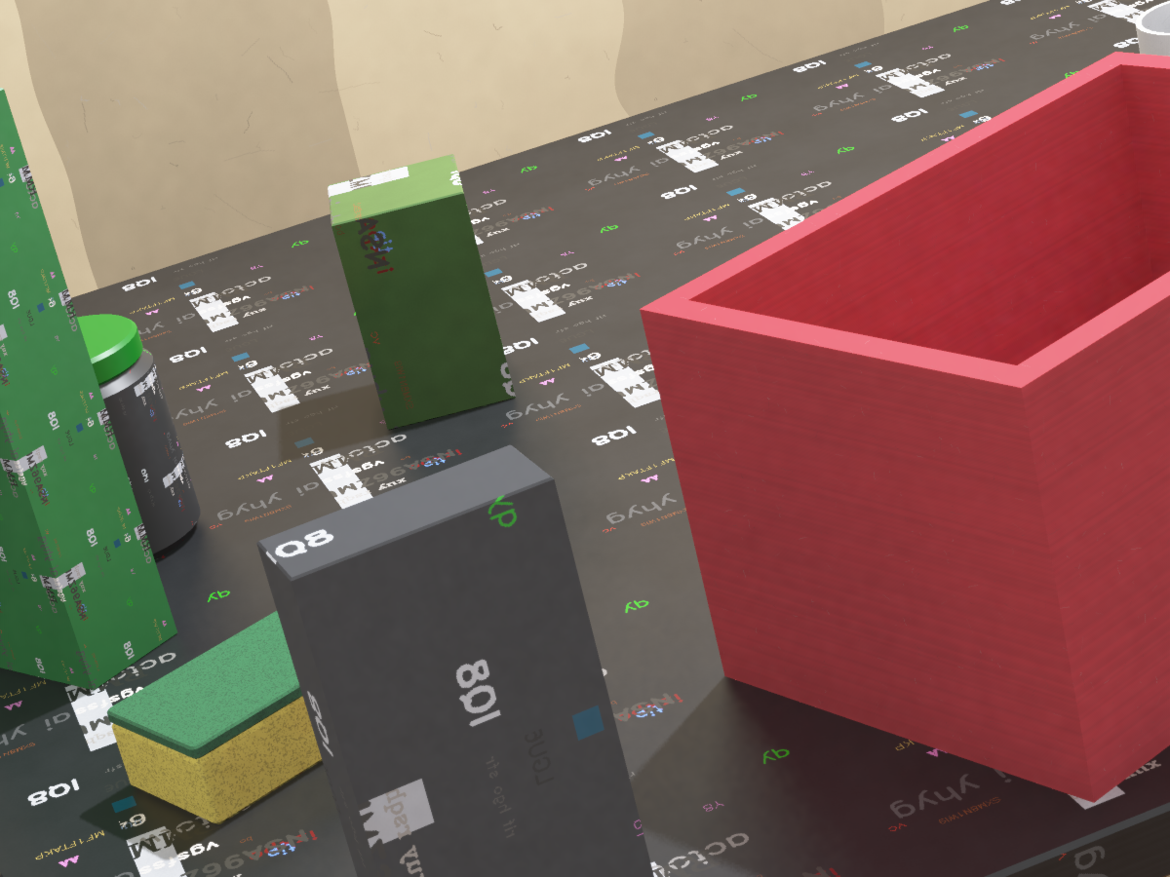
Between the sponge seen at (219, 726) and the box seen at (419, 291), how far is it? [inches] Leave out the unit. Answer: 15.2
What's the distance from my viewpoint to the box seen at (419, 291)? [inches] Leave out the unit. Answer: 58.3
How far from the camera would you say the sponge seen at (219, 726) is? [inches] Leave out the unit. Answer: 45.5
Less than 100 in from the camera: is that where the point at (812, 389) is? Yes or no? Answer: Yes
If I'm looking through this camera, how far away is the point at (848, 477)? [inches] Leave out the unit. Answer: 41.6
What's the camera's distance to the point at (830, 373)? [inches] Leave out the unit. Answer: 40.9
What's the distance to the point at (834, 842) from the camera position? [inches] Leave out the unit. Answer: 41.1
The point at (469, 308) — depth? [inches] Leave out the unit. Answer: 58.6
